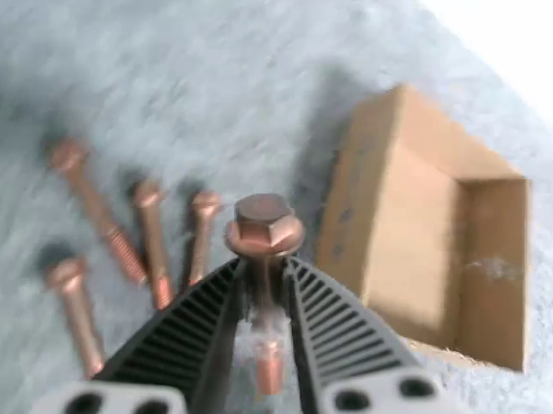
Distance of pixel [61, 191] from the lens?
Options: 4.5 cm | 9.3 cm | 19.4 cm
19.4 cm
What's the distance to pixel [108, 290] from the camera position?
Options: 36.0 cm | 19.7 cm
19.7 cm
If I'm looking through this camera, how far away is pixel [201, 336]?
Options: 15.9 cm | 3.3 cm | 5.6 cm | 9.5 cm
9.5 cm
